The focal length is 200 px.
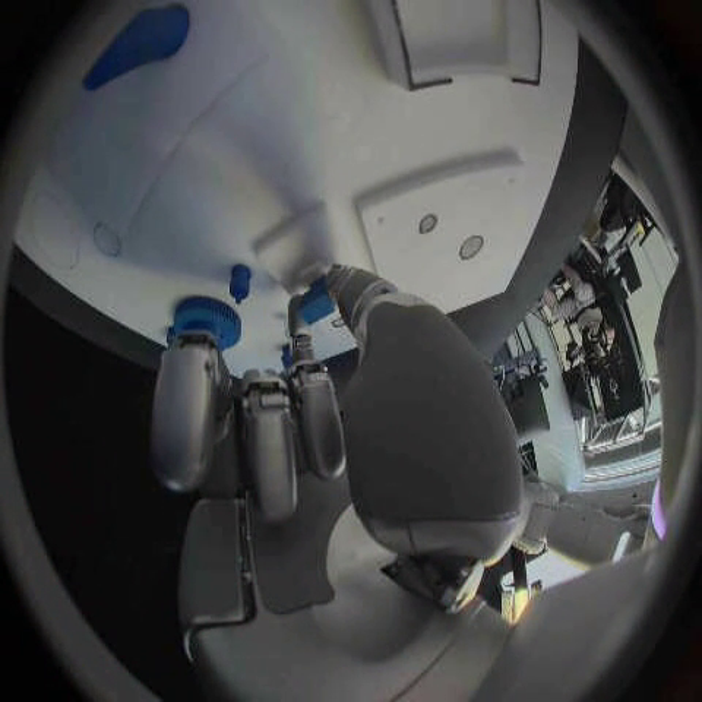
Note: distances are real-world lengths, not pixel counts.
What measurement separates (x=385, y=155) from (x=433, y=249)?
6.9cm

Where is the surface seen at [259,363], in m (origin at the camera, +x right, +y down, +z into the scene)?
(-0.113, 0.014, 0.242)

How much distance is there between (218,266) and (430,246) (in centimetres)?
15.2

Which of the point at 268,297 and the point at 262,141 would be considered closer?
the point at 262,141

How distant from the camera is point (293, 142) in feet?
0.23

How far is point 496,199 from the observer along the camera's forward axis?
0.10 metres

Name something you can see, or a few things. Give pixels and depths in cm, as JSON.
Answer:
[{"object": "gear", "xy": [204, 321], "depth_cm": 13.5}]

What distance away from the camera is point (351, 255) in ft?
0.43

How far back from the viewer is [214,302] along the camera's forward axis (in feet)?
0.44

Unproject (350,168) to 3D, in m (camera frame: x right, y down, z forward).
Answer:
(0.002, -0.076, 0.087)

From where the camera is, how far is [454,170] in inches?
3.37

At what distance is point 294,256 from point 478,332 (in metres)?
0.34

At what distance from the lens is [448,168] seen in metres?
0.09

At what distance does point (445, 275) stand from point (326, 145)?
0.13 m

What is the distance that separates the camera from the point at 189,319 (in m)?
0.13

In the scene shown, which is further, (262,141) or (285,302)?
(285,302)

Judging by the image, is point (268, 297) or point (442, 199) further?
point (268, 297)

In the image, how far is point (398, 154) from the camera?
0.08 m
